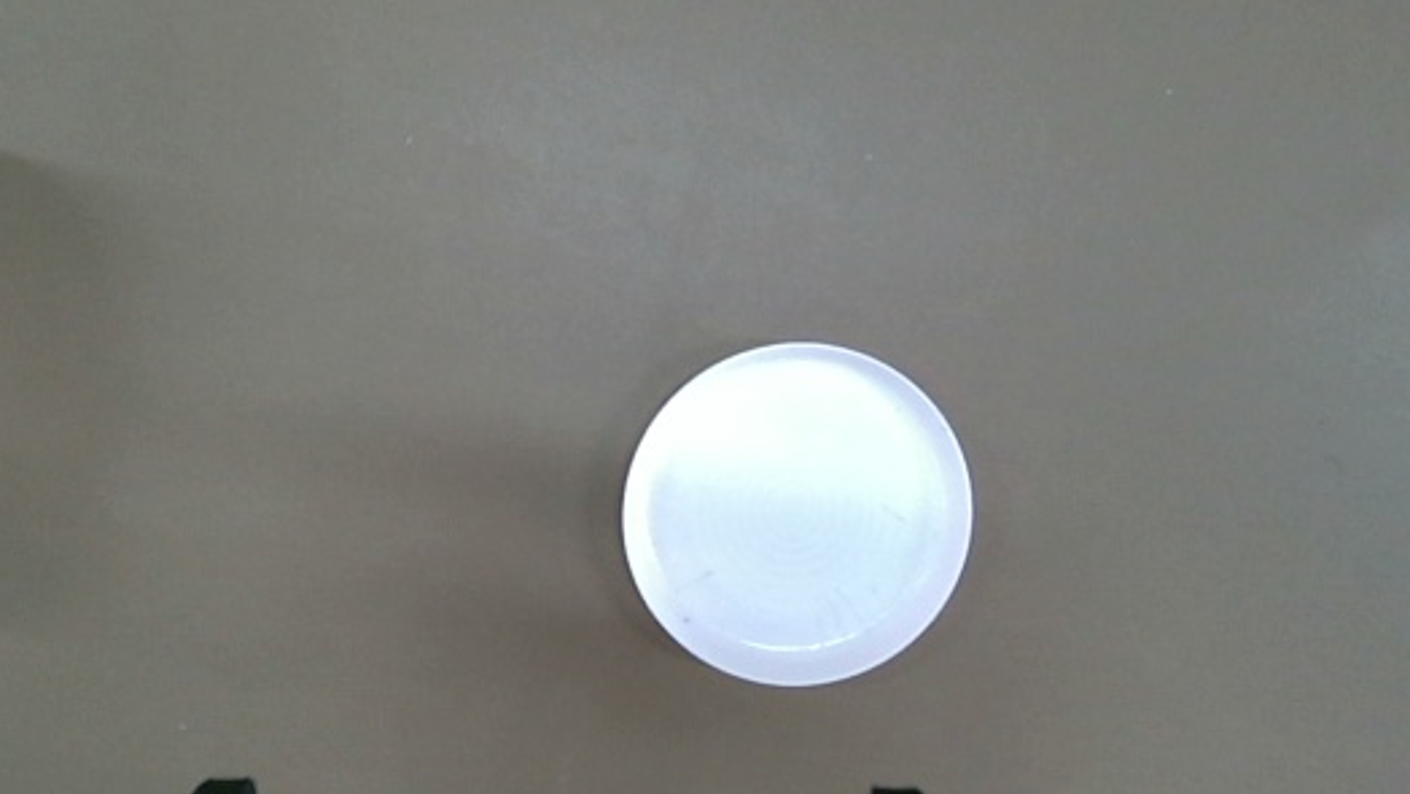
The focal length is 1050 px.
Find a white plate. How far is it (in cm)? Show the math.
Pixel: (800, 483)
Endpoints: (625, 514), (970, 514)
Size in pixels = 970 − 625 = 345 px
Real size ≈ 18.3 cm
Distance = focal length × real size / size in pixels = 1050 × 18.3 / 345 = 55.7 cm
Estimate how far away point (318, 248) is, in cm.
54.9
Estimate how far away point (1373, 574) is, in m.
0.571
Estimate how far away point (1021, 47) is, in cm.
53.6
